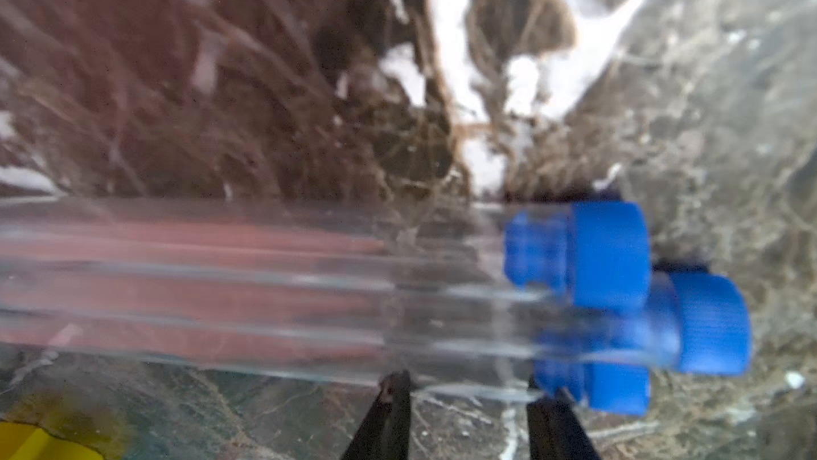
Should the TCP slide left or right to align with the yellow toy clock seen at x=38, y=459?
Left.
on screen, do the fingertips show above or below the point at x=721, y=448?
The fingertips appear above the point at x=721, y=448 in the photo.
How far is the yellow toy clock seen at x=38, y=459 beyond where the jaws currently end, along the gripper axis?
It's 3.8 cm.
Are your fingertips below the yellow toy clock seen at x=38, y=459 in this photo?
No.
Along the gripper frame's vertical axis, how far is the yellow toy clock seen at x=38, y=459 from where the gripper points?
It's 9.9 cm down in the gripper's frame.
